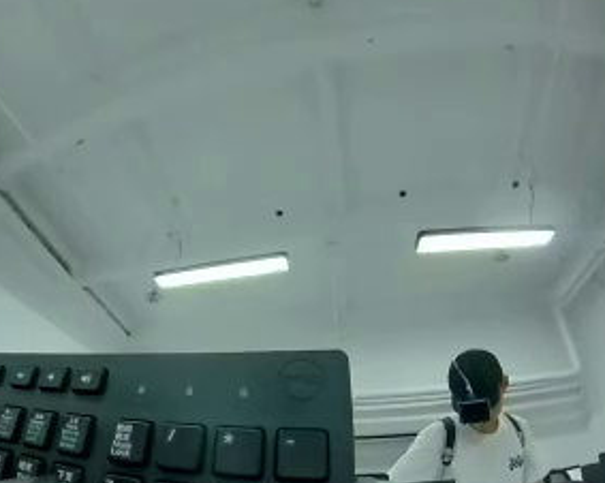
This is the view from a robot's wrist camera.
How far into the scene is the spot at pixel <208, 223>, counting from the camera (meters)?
Approximately 3.060 m.
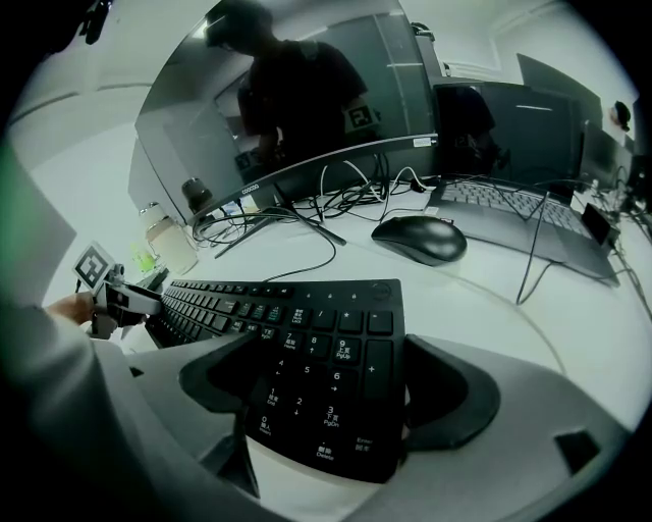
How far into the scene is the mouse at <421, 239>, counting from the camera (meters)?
Approximately 0.151 m.
